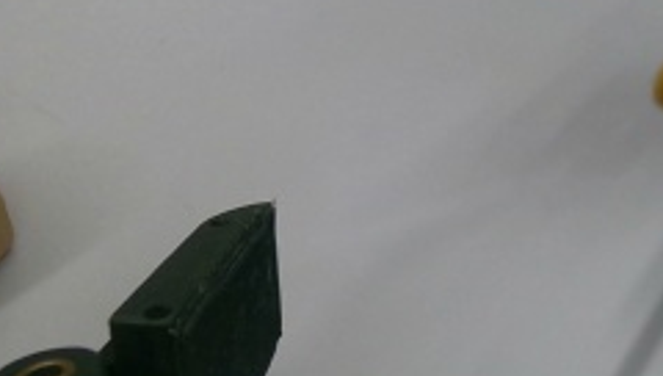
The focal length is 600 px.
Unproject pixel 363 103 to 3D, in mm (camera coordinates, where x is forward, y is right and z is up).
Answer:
(302, 17, 42)

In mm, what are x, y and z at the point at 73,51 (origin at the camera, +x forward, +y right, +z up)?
(325, -128, 69)

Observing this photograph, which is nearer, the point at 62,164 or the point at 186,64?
the point at 62,164

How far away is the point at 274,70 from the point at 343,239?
0.116m

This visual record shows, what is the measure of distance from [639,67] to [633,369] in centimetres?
19.8

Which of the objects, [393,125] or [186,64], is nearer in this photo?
[393,125]

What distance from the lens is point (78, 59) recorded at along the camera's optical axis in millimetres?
320

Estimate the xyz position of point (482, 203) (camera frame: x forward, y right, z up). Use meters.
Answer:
(0.258, 0.066, -0.007)

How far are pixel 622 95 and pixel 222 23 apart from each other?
0.737 feet

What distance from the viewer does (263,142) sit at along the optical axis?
28.2cm

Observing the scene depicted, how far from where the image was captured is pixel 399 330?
0.708 ft

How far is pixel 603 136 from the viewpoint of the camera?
28.8 cm

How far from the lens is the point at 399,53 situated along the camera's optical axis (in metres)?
0.331

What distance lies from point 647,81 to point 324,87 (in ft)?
0.600

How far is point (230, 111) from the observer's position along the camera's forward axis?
11.65 inches

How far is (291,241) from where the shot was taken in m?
0.243

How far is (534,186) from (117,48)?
223 millimetres

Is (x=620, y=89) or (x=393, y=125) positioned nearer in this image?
(x=393, y=125)

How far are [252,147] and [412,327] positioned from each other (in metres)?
0.114

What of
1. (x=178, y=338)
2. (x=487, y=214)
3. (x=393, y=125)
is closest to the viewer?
(x=178, y=338)

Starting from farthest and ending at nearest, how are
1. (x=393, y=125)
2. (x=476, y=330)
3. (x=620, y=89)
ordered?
(x=620, y=89)
(x=393, y=125)
(x=476, y=330)

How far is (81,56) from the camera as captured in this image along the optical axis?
1.058 ft

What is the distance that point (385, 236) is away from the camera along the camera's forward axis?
0.805 feet
